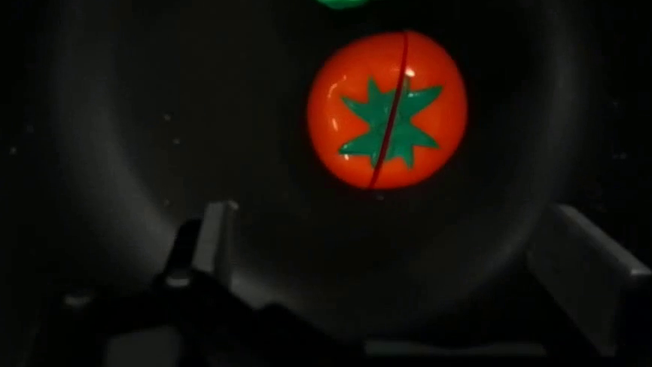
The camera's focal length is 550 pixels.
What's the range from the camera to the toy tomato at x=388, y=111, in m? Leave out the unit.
0.193
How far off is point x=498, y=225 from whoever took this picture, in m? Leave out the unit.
0.234
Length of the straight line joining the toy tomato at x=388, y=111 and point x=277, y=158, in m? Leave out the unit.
0.068
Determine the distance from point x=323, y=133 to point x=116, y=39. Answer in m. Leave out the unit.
0.100
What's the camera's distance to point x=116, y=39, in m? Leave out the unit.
0.225
